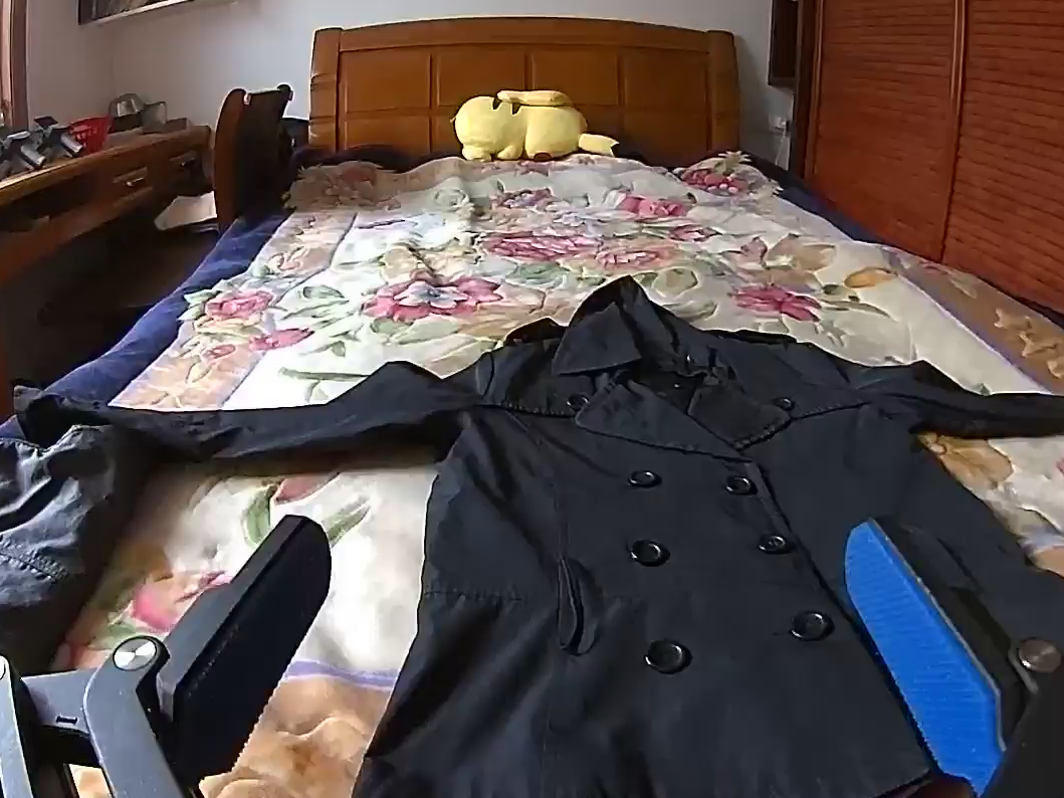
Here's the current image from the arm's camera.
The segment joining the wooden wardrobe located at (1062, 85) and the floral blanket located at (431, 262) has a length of 1144 millimetres.
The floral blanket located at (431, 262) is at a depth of 1031 millimetres.
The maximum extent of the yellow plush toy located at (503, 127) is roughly 367 millimetres.
